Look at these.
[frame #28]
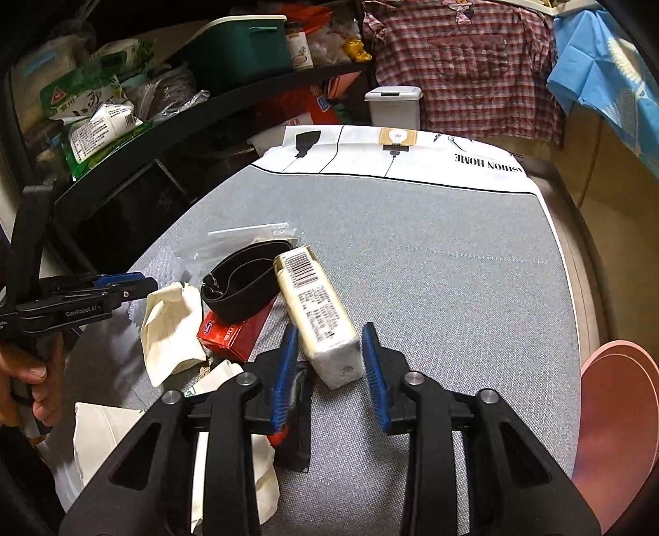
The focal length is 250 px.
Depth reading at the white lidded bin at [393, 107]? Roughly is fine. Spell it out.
Seventy-two centimetres.
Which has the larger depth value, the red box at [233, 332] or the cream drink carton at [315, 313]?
The red box.
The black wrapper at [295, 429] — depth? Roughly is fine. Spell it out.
Thirteen centimetres.
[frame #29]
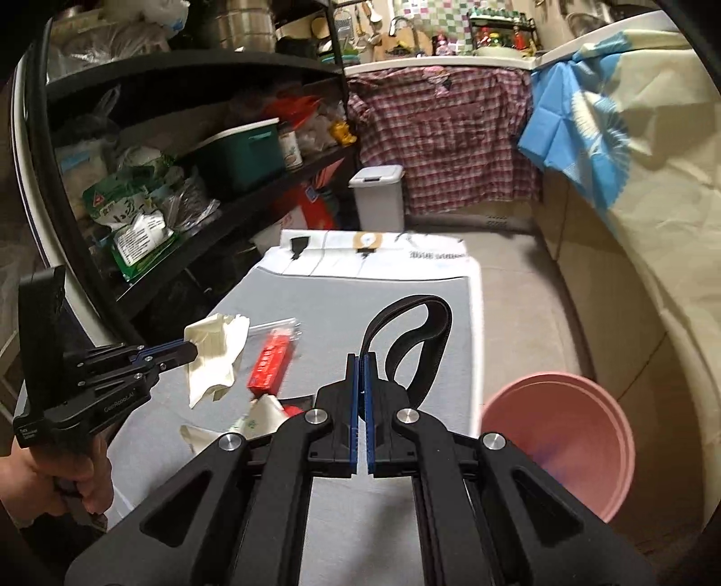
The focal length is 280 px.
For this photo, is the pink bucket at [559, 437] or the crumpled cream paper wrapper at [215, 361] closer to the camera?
The crumpled cream paper wrapper.
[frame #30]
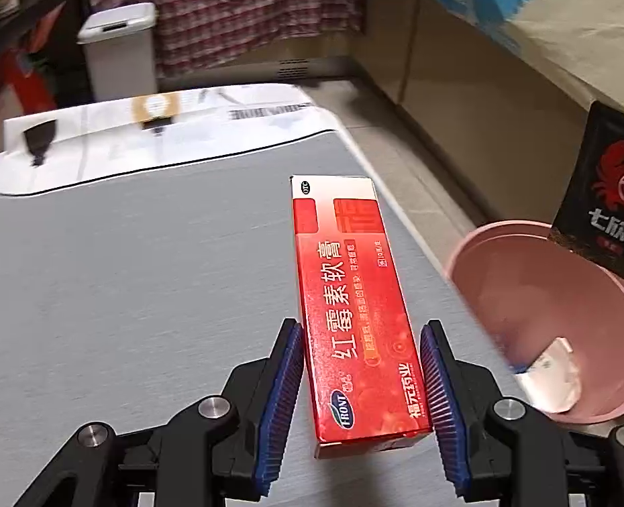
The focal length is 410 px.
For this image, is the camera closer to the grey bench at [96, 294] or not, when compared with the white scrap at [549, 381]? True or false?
True.
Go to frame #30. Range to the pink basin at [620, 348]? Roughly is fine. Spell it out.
Thirty-six centimetres.
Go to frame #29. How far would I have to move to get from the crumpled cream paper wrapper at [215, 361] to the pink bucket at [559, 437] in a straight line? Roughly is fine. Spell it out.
Fifty-one centimetres.
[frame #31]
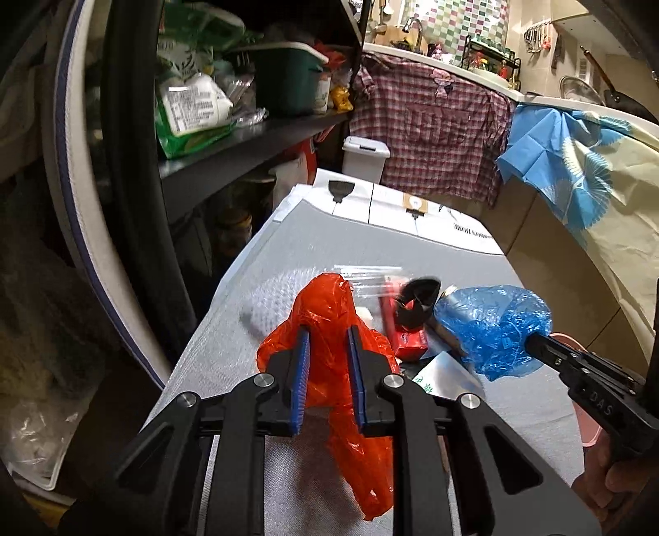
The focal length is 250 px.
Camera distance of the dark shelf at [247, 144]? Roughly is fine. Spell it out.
Twenty-six centimetres.
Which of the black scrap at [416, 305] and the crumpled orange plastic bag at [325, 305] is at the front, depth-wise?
The crumpled orange plastic bag.
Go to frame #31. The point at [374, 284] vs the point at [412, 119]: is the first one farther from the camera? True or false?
False.
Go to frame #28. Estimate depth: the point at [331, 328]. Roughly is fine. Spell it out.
Eleven centimetres.
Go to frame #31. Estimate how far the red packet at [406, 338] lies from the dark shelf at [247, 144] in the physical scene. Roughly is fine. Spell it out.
Twenty-seven centimetres.
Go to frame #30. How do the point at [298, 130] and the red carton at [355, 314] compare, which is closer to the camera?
The red carton at [355, 314].
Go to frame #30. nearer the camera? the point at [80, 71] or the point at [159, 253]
The point at [159, 253].
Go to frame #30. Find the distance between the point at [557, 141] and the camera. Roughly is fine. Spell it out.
Fifty-three centimetres.
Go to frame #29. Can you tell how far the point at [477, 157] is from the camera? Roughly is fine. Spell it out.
Ninety-nine centimetres.
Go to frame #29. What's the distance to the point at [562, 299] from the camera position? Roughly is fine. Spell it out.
Seventy-nine centimetres.
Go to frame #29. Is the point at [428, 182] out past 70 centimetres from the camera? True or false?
True.
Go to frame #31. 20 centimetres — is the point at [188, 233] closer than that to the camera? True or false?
False.
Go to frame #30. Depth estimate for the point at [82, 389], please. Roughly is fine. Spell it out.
Twenty-four centimetres.
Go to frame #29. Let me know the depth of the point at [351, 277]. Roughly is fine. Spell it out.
Fifty-one centimetres.
